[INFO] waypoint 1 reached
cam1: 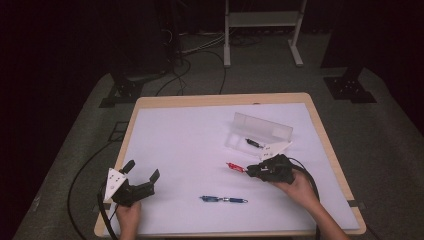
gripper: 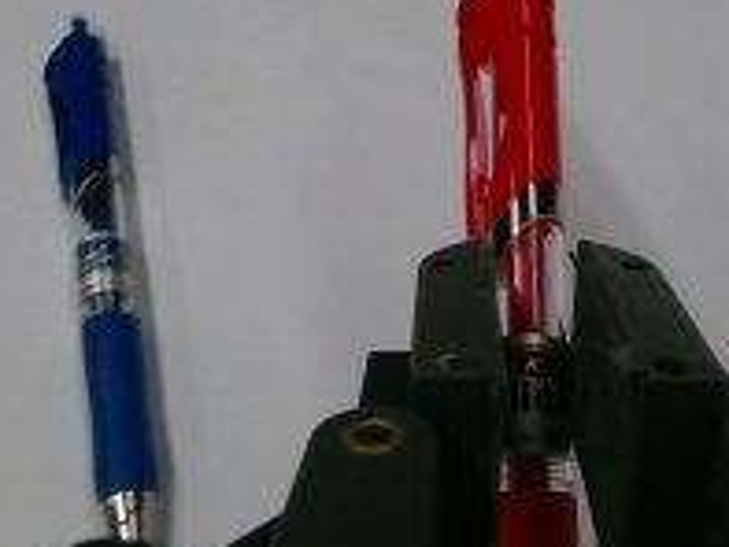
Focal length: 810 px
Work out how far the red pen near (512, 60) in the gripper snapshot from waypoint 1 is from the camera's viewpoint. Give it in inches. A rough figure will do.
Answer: 4
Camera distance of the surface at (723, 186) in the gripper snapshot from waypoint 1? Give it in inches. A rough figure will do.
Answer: 7
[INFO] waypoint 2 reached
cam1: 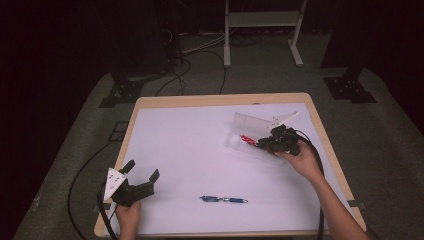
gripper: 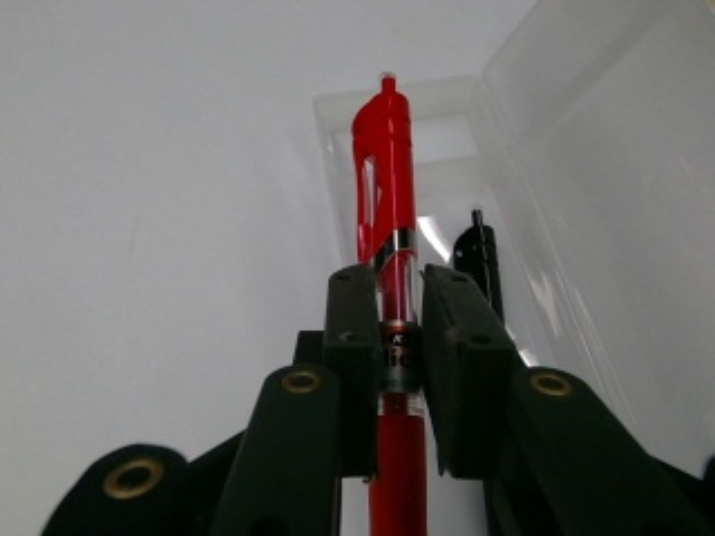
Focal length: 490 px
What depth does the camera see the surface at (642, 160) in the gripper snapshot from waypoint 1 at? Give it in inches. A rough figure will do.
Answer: 7
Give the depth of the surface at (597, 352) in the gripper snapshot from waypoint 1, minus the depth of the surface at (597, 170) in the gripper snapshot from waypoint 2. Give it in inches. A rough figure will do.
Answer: -3
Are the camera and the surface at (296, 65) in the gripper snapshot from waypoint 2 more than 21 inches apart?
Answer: no
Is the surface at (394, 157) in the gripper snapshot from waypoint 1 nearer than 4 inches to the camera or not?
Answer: no
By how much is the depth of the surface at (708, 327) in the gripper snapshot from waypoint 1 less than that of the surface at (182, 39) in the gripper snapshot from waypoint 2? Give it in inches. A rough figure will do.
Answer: 3
